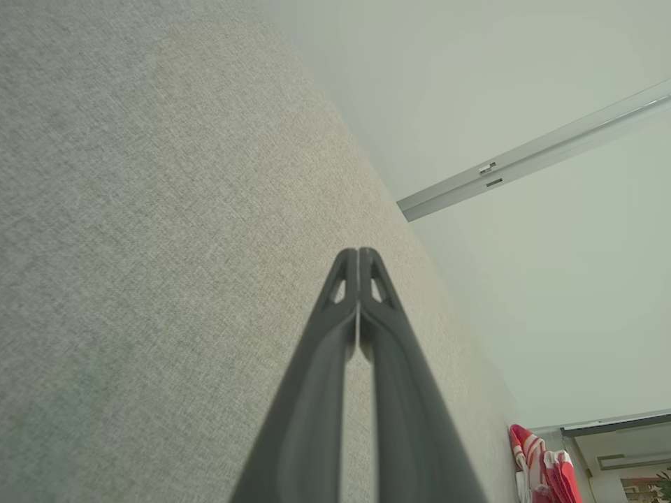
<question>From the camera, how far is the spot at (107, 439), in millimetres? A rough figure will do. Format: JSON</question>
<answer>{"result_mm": 123}</answer>
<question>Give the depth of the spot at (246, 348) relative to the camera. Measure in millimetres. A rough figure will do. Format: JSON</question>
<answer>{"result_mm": 176}</answer>
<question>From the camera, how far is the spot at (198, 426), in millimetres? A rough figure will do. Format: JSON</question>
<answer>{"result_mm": 148}</answer>
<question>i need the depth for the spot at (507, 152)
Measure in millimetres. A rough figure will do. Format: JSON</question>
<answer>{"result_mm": 654}</answer>
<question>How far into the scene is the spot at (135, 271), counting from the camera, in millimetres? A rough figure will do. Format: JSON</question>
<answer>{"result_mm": 144}</answer>
